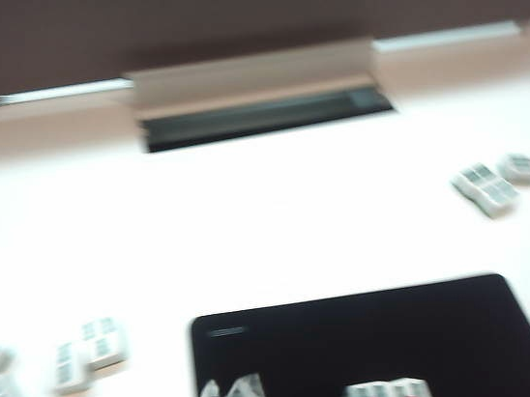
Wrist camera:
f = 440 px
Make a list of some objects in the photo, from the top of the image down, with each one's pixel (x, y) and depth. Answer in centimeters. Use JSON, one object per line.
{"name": "white mahjong tile", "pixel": [494, 195], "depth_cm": 55.1}
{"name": "white mahjong tile", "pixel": [104, 341], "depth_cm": 42.8}
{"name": "white mahjong tile", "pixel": [73, 374], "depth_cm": 40.8}

